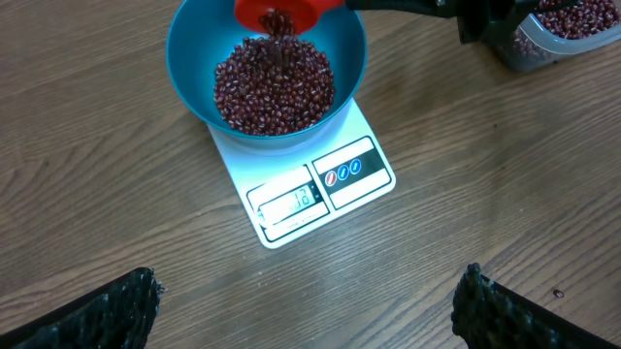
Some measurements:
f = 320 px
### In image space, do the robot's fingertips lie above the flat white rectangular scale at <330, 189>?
No

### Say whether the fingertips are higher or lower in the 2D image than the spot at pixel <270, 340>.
Higher

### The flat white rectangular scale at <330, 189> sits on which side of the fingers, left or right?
Right

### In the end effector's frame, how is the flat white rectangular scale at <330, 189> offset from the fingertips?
Right by 0.7 inches, down by 3.2 inches, forward by 8.3 inches

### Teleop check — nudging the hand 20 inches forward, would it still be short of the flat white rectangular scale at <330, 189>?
No

